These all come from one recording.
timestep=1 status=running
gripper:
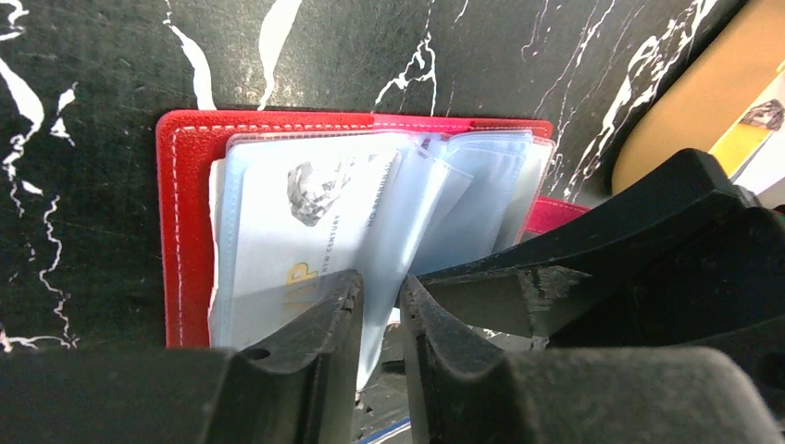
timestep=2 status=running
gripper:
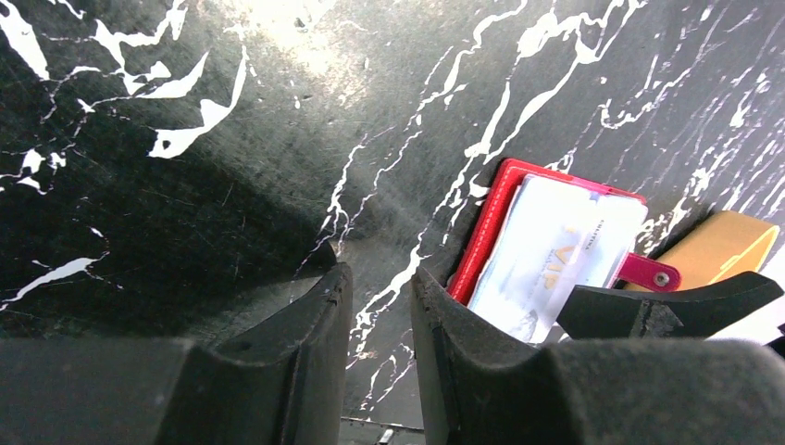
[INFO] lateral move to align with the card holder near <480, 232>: 5 cm to the right
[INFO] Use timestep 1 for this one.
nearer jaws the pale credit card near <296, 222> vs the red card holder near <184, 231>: the pale credit card
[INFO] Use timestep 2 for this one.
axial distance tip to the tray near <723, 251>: 11 cm
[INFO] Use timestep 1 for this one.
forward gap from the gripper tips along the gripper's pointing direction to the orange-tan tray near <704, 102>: 11 cm
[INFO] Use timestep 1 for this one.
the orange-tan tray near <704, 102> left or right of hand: right
